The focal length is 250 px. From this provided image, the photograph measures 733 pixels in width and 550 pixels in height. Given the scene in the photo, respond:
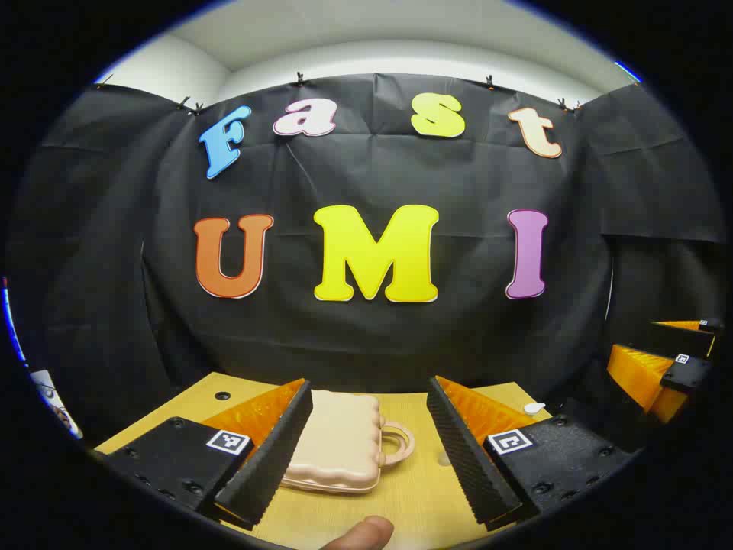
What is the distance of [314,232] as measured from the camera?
0.643m

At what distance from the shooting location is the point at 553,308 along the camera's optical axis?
0.607 meters

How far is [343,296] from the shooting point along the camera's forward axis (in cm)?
63.8

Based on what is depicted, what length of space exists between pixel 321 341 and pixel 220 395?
387 mm

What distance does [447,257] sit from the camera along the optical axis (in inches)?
24.57

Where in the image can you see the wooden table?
(409,496)

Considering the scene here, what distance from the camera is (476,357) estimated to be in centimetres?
64.3

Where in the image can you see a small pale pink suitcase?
(340, 443)

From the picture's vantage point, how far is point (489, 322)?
0.634 meters

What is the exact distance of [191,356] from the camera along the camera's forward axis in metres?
0.660

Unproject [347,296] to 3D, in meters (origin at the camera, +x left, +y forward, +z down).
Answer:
(0.052, 0.638, 0.066)

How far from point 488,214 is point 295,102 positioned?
78.4cm

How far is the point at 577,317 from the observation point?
1.911 ft

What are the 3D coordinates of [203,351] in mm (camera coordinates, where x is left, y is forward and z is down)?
(566, 658, 296)

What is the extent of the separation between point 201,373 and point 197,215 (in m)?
0.640

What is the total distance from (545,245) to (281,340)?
872 mm
